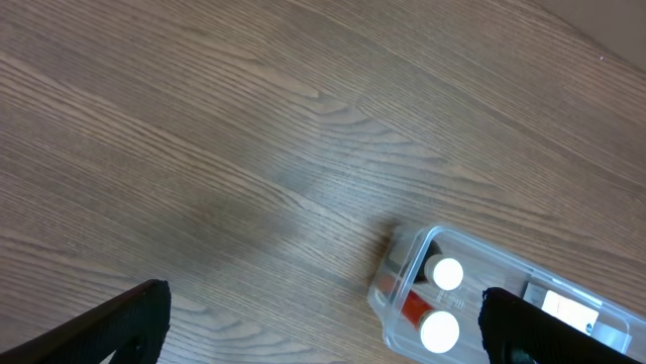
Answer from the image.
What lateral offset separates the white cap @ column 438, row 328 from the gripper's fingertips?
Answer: It's 9.5 centimeters to the right.
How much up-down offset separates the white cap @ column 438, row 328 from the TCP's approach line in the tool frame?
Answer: Go 15.7 centimeters down.
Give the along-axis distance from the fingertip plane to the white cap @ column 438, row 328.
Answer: 12.1 centimeters or so.
